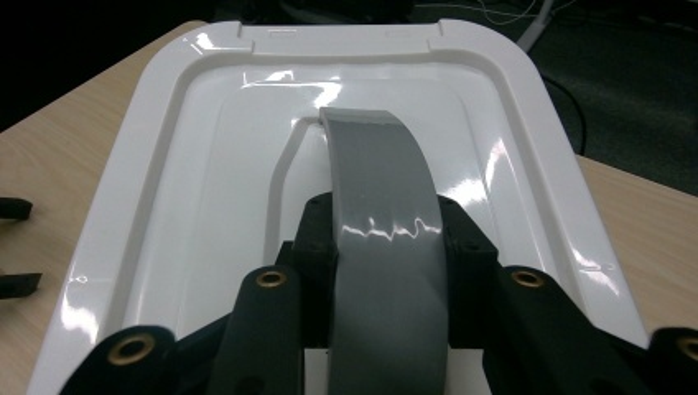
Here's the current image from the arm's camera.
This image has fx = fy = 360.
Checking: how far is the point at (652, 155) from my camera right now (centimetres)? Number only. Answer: 125.1
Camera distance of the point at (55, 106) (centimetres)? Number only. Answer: 48.3
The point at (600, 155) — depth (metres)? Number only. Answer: 1.256
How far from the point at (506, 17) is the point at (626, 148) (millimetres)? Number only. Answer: 912
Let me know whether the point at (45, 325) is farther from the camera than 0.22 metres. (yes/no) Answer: Yes
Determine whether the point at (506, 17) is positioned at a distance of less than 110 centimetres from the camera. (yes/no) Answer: No
